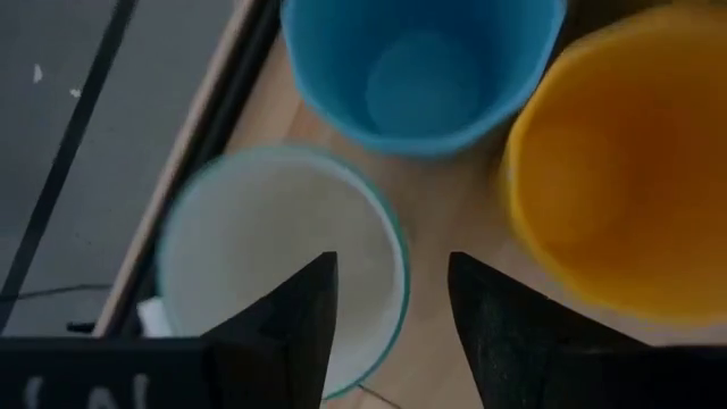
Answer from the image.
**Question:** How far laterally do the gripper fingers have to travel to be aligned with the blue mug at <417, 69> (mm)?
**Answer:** It comes to 19 millimeters to the right.

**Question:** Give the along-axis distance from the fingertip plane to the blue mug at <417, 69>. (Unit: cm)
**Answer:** Something like 12.6 centimeters.

